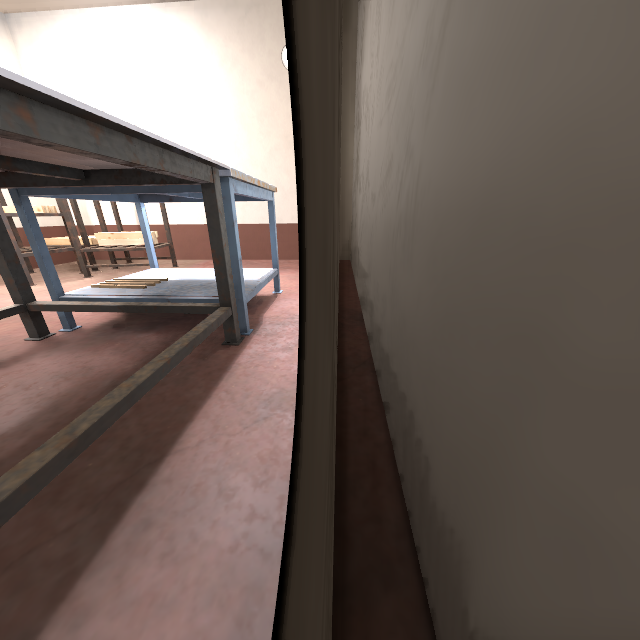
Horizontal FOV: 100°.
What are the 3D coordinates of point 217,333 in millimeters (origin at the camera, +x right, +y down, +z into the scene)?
(-567, 75, 1470)

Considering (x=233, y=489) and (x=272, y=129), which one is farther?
(x=272, y=129)

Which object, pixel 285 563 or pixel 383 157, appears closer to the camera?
pixel 285 563

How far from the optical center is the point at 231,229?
1.255 m

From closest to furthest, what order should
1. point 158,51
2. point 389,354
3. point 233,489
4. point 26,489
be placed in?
point 26,489, point 233,489, point 389,354, point 158,51

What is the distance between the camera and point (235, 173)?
1.198 m

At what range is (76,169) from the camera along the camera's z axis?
3.492 ft

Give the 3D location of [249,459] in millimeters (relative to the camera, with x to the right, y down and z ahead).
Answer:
(-188, 371, 708)

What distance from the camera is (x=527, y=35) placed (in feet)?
0.744

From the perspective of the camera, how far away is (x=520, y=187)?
0.763 feet

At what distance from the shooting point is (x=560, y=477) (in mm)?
186

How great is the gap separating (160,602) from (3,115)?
815mm

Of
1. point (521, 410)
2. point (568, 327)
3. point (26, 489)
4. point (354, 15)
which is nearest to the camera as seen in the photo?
point (568, 327)

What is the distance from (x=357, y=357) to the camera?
120.7 cm

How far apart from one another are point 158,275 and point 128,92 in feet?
9.935

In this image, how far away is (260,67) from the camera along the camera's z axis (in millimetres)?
3082

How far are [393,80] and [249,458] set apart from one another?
1186mm

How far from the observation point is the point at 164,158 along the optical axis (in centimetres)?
77.3

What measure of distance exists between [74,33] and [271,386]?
16.150 ft

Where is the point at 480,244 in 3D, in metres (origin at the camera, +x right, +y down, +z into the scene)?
(0.179, -0.084, 0.297)

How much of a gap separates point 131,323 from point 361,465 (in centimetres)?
160.5

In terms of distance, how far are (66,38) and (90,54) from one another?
0.951 feet

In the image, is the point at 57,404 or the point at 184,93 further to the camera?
the point at 184,93
